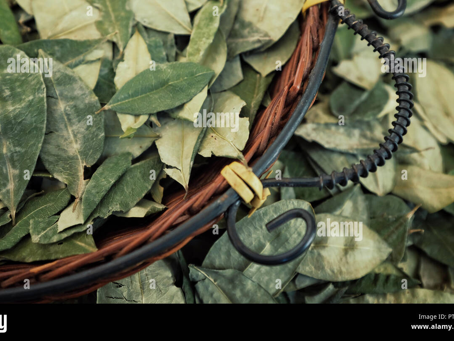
* **required jaw opening for the yellow plastic tie at (x=244, y=182):** 0.008 meters
* **the yellow plastic tie at (x=244, y=182) camera distance:** 0.195 meters
* **est. length of the yellow plastic tie at (x=244, y=182):** 0.017 meters
* **the curled hook end of handle at (x=380, y=9) z-depth:** 0.218 meters
